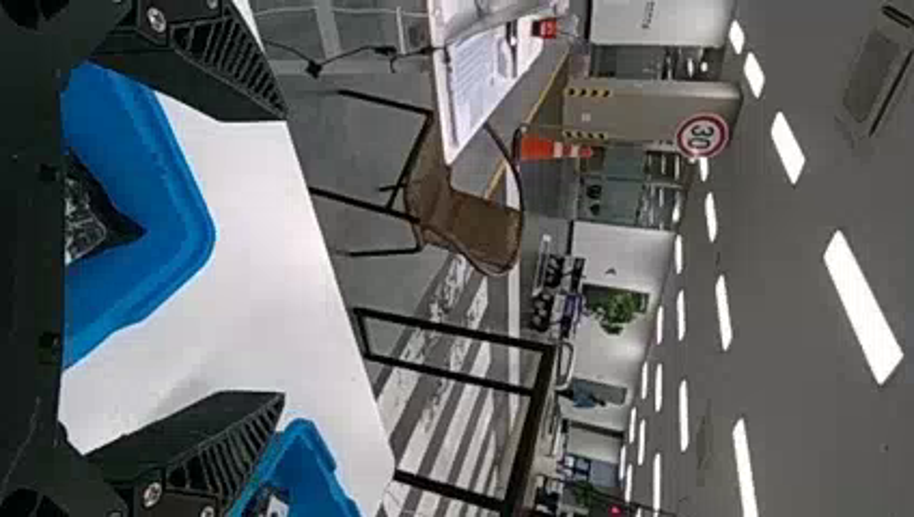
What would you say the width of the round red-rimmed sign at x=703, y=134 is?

The width across the round red-rimmed sign at x=703, y=134 works out to 47 cm.

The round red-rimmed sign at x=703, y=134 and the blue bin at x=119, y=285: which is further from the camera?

In this photo, of the round red-rimmed sign at x=703, y=134 and the blue bin at x=119, y=285, the more distant one is the round red-rimmed sign.

